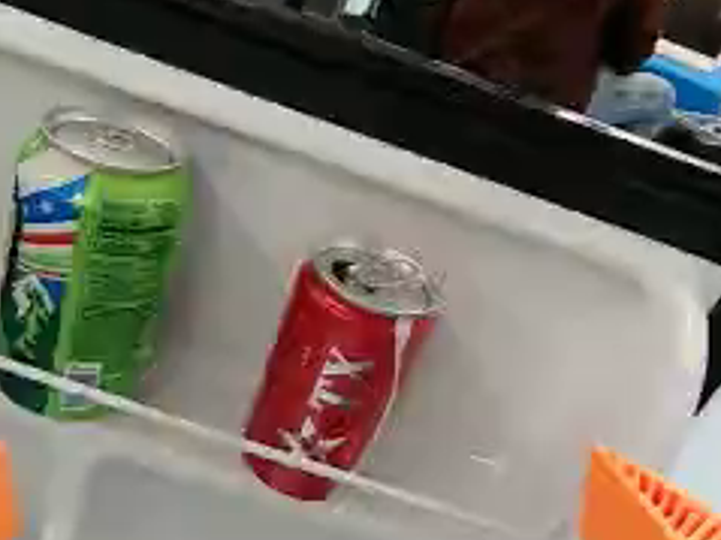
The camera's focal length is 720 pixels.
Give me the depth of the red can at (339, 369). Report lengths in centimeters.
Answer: The distance from the camera to the red can at (339, 369) comes out to 26.8 cm.
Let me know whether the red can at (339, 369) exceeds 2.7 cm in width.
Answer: Yes.
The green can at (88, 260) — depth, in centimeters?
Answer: From the viewpoint of this photo, the green can at (88, 260) is 25.4 cm away.
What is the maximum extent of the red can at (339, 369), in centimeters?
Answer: Judging from the image, the red can at (339, 369) is about 10.9 cm long.
